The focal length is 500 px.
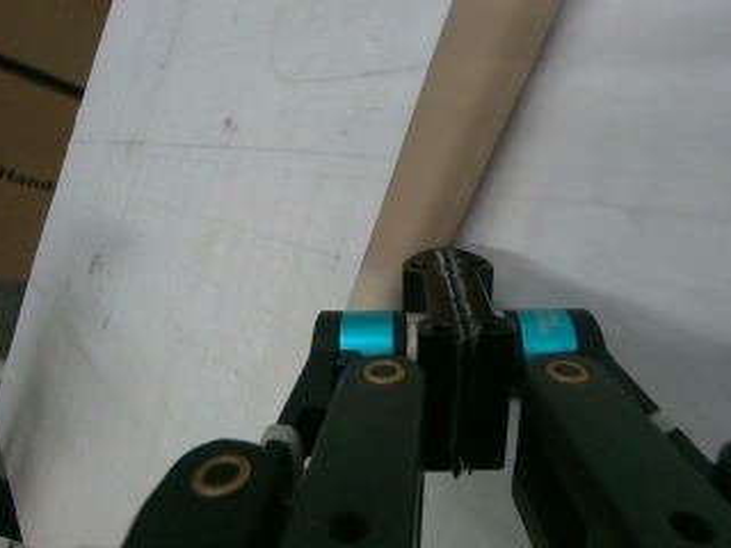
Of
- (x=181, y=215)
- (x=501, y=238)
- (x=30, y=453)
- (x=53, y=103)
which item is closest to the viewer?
(x=501, y=238)

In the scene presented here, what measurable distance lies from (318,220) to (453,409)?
94mm

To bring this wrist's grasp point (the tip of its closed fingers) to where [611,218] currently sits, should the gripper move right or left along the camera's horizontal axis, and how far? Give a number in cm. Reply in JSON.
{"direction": "right", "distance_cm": 3.0}

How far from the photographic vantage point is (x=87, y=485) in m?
0.25

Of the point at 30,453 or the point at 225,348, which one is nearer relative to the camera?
the point at 225,348

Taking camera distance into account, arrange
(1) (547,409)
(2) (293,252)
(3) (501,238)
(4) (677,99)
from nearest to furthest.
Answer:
(1) (547,409) < (4) (677,99) < (3) (501,238) < (2) (293,252)

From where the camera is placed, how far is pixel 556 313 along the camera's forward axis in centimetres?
7.7

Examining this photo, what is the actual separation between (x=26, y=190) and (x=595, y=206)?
6.418ft

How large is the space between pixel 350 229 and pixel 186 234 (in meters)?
0.11

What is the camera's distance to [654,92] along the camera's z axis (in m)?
0.09

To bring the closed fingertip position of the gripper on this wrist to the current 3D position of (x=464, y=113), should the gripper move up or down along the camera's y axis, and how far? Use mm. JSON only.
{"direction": "up", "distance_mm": 36}

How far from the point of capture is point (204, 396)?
18.4 cm

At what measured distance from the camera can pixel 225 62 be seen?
9.23 inches

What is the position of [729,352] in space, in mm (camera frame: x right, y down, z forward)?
(56, 12, 72)

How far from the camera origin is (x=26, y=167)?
1.64 m

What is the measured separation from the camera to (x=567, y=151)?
98 mm

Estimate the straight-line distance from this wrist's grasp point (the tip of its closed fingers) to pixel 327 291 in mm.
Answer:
42

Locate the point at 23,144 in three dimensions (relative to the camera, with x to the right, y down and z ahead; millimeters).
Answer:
(-1074, -407, 1617)

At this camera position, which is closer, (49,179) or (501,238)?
(501,238)

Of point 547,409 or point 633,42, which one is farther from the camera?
point 633,42

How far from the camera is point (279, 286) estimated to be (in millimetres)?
164

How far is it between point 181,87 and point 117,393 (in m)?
0.16

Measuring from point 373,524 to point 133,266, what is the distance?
25.4 centimetres

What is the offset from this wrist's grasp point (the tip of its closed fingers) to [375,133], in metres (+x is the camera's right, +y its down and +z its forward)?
(-0.012, -0.047, 0.032)

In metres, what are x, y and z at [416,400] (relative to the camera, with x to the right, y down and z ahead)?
(0.006, 0.015, 0.060)

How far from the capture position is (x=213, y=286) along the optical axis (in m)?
0.20

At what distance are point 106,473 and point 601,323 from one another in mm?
237
